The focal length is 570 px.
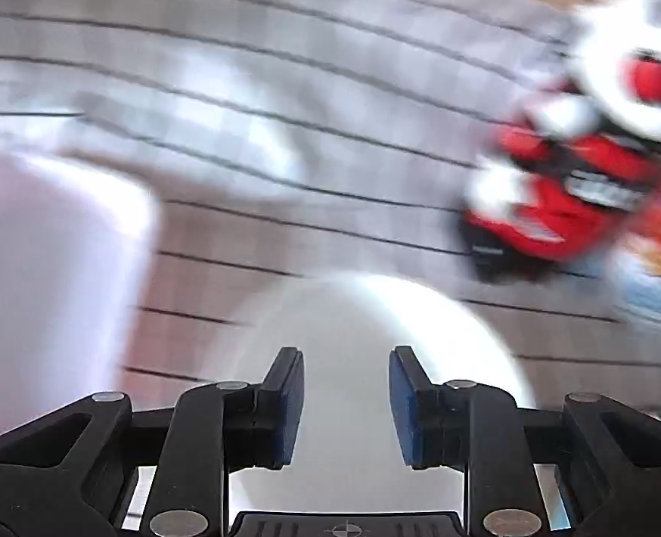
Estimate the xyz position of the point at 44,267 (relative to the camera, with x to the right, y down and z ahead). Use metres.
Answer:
(-0.160, 0.002, 0.290)

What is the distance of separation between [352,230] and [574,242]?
0.145 metres

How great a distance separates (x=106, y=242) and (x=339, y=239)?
0.488ft

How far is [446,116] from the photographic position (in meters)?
0.383

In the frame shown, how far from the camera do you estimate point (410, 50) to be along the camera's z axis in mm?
361

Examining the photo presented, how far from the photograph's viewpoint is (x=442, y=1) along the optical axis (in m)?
0.323

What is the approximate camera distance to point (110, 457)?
0.263 feet

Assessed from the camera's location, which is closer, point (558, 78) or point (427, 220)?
point (558, 78)

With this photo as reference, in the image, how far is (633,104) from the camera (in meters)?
0.254

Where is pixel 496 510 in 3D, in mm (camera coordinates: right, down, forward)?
(21, 31, 65)

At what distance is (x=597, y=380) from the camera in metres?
0.380

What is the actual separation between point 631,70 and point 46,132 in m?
0.324

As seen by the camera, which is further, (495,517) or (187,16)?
(187,16)

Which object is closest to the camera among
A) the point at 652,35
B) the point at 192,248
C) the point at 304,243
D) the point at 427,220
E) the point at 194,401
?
the point at 194,401

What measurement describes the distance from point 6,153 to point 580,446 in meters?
0.314

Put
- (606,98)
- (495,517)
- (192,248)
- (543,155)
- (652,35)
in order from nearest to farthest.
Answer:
(495,517) → (652,35) → (606,98) → (543,155) → (192,248)

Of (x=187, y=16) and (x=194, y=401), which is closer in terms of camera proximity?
(x=194, y=401)

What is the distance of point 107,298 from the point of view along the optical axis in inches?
11.69

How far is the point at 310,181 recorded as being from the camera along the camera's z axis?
0.351 meters

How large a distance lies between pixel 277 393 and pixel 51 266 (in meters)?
0.234

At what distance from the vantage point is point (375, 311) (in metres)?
0.269

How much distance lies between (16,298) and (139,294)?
71 mm

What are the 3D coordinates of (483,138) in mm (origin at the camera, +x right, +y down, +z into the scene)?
(113, -95, 401)
